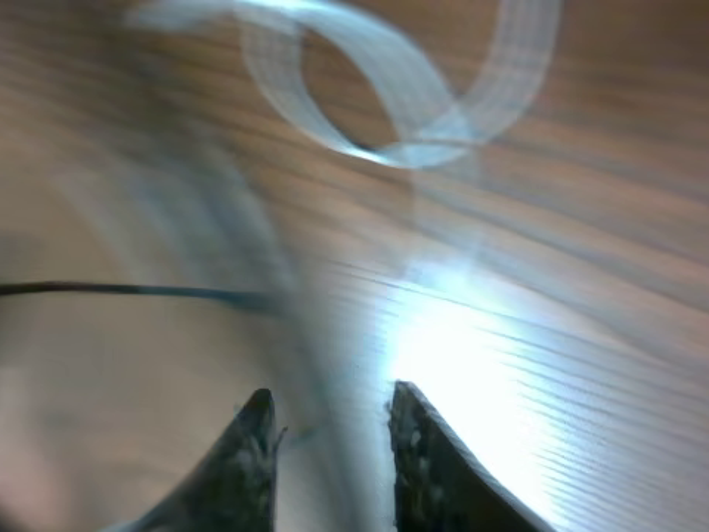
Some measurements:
Operator: How much distance separates the camera from the spot at pixel [573, 167], in inches? Digits only.
Robot: 6.7
Operator: How much distance separates the camera from the spot at pixel [15, 275], in inches? Digits only.
Robot: 13.9
Operator: How much distance separates the camera from the spot at pixel [48, 144], in inches? Digits only.
Robot: 11.7
